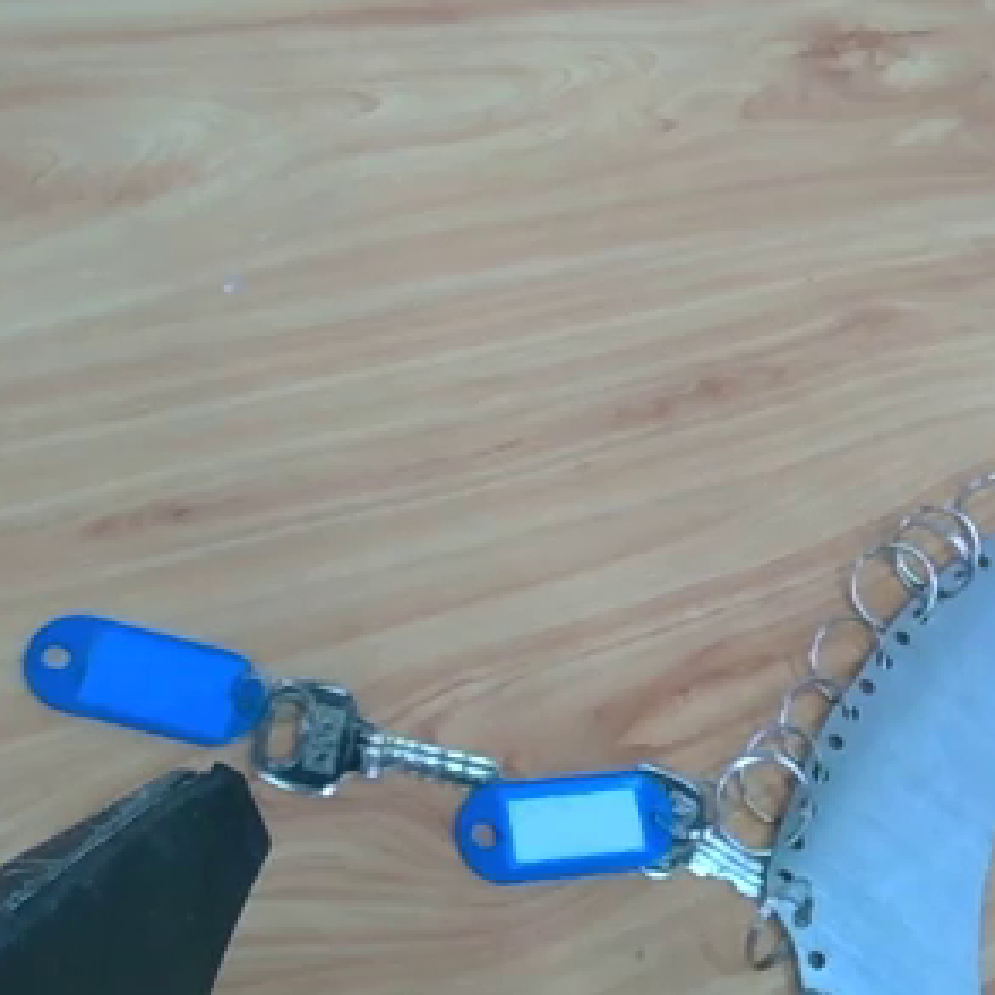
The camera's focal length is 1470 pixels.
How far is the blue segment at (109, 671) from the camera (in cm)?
29.9
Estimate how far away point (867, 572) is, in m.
0.39
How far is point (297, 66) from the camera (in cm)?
40.3
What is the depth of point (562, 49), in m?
0.44
